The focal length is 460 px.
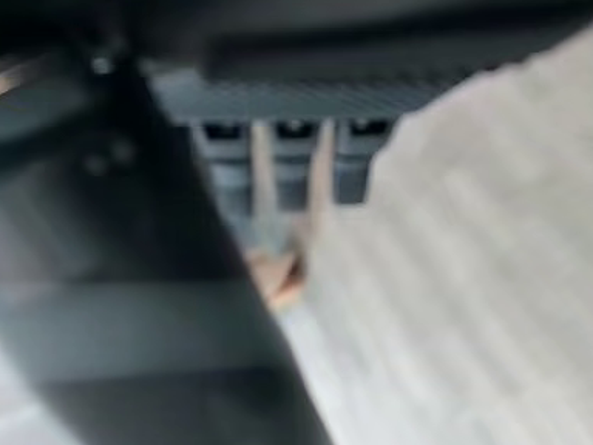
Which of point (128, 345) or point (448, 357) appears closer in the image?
point (128, 345)

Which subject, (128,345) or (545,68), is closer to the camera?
(128,345)

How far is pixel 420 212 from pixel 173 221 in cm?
106.6

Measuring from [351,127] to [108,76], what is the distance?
81 mm

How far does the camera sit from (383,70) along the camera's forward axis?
0.221 ft

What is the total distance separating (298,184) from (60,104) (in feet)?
0.360

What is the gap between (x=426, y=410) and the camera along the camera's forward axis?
1.243 m

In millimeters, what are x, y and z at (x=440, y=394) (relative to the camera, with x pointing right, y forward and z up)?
(364, 1190, -435)

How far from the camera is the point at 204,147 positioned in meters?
0.137

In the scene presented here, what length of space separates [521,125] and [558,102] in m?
0.077

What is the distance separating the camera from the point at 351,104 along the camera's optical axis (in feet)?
0.264

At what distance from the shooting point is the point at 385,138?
138 mm

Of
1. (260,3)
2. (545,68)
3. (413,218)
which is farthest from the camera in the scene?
(413,218)

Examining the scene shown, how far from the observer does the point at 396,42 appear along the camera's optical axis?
6.4cm

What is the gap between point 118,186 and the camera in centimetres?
6.7

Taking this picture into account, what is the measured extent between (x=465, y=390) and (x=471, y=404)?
3.3cm

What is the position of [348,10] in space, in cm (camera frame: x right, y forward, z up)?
(0.7, 6.0, 2.7)

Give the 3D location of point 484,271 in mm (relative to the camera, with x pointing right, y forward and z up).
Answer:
(398, 998, -103)

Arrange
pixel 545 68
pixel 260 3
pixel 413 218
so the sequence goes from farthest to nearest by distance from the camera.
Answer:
pixel 413 218
pixel 545 68
pixel 260 3

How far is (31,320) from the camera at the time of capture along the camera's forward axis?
0.219ft

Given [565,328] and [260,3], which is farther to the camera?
[565,328]

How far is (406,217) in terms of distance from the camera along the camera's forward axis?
1.125 meters

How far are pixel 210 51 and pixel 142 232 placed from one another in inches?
1.10
